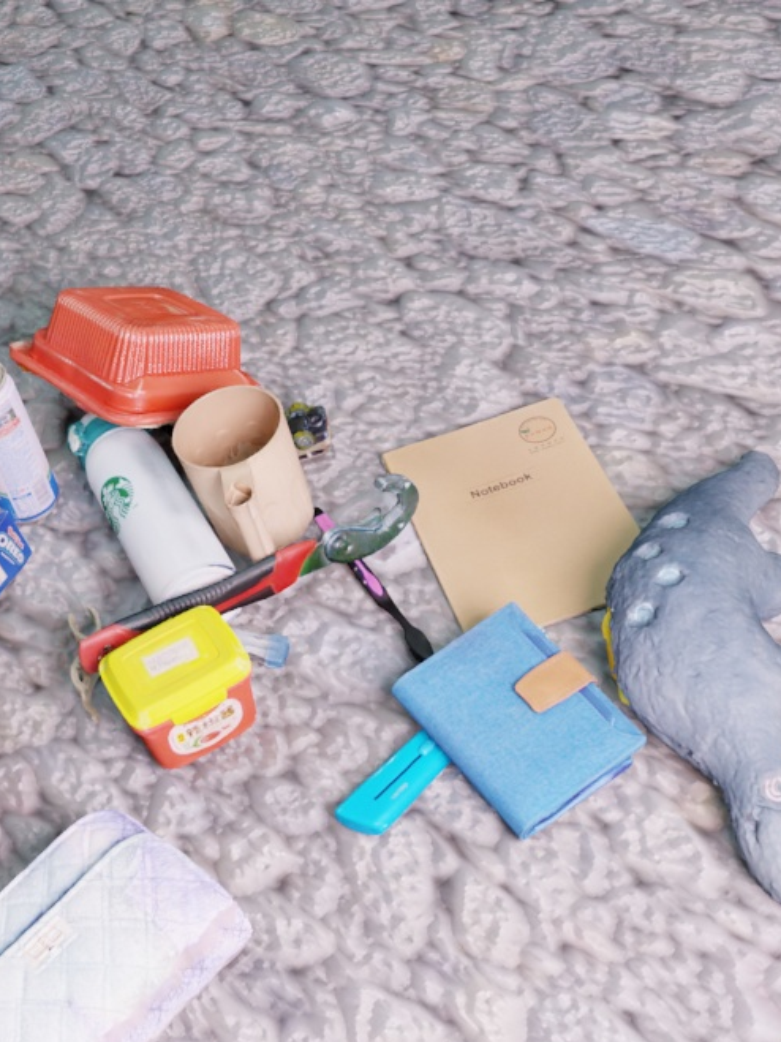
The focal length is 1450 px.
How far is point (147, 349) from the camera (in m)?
1.142
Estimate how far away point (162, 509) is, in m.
1.073
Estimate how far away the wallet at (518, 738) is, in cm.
92.6
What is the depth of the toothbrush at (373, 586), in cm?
105.4
